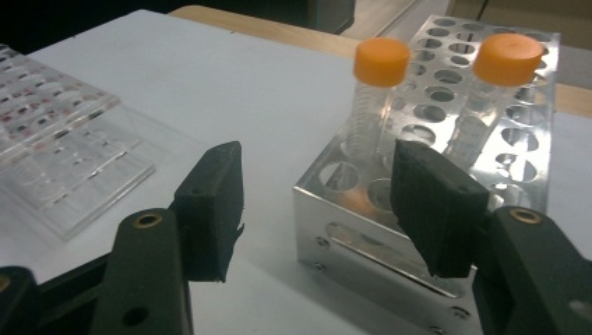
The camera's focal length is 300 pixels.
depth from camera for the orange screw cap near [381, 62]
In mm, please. I'd estimate 113 mm.
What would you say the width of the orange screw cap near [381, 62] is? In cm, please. Around 2.0 cm across.
